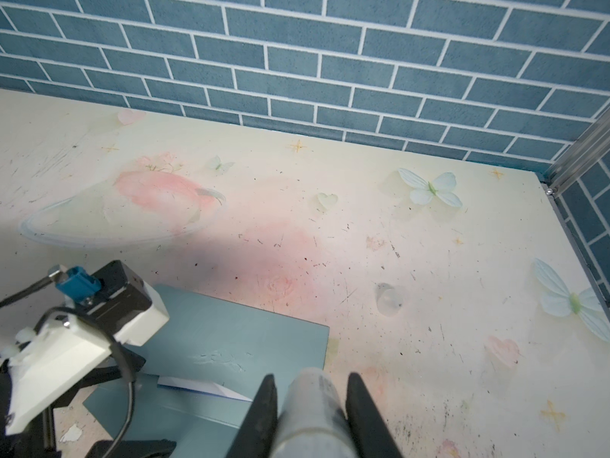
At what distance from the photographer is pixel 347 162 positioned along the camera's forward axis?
0.478 meters

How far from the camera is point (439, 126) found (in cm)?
48.7

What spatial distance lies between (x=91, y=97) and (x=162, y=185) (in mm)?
337

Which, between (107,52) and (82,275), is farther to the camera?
(107,52)

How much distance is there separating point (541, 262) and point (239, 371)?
17.51 inches

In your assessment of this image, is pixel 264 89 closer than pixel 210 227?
No

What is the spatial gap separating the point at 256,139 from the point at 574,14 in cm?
48.4

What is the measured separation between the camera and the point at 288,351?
0.942ft

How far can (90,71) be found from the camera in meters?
0.530

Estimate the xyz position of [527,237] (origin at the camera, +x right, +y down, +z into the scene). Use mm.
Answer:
(351, 13, 401)

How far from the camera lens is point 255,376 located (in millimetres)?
270

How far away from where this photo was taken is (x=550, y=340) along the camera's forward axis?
0.310 m

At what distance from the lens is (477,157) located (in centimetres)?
51.8

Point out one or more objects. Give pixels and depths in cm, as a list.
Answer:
- pale cylinder (309, 412): 7.2 cm

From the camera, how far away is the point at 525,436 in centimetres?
25.2

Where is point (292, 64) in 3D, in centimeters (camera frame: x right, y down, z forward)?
(-2.0, -26.3, 45.3)

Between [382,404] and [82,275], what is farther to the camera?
[382,404]

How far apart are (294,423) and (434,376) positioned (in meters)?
0.278
